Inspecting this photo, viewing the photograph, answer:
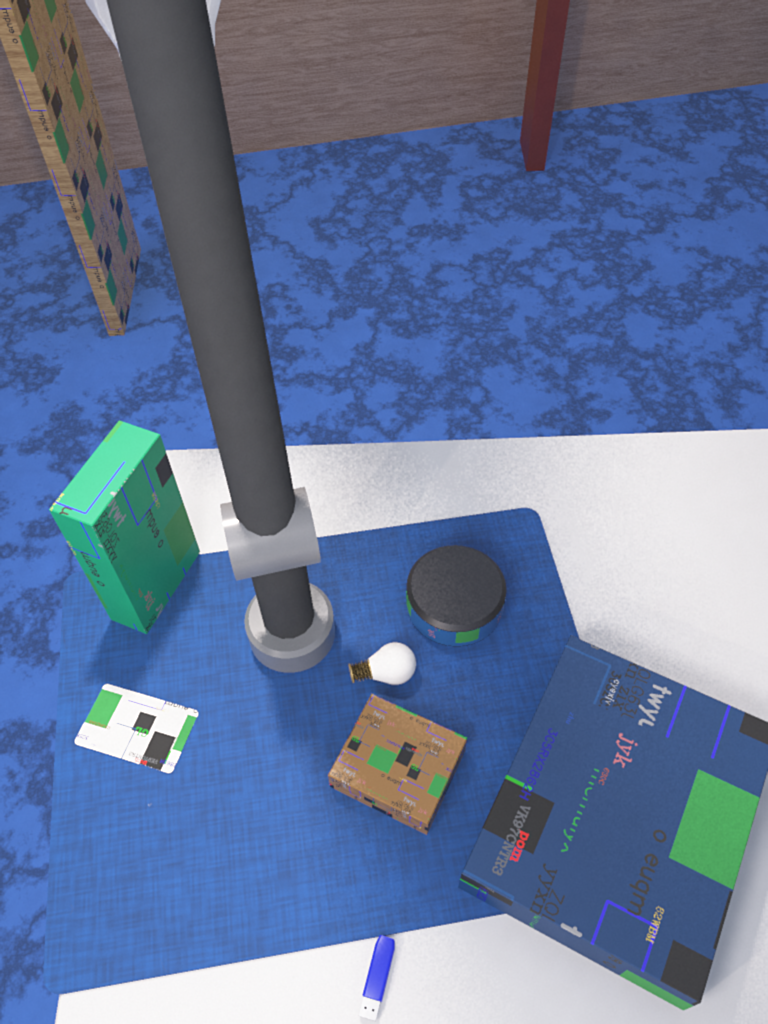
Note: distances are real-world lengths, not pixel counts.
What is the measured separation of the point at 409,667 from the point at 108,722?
249mm

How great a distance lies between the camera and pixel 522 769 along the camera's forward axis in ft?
2.131

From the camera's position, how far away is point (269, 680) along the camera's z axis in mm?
741

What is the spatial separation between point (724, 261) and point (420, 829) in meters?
2.234

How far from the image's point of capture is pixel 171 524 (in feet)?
2.440

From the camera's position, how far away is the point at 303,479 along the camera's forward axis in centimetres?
86.5

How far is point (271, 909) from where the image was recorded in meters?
0.638

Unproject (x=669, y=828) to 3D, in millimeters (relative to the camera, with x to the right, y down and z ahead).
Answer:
(201, 223, 624)

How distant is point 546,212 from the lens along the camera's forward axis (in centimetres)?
260.7

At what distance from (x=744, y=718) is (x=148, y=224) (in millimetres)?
2381

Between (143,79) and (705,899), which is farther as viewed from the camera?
(705,899)

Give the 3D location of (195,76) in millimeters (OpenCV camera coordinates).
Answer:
(-86, -199, 404)

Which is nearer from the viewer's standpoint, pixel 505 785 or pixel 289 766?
pixel 505 785

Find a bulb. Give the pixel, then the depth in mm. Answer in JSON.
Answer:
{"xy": [386, 665], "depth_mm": 714}

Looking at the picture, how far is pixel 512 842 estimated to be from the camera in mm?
620

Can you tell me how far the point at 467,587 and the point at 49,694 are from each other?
50.38 inches

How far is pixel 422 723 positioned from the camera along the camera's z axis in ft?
2.253

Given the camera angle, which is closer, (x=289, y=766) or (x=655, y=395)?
(x=289, y=766)

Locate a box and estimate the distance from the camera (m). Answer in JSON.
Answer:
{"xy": [128, 525], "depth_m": 0.678}
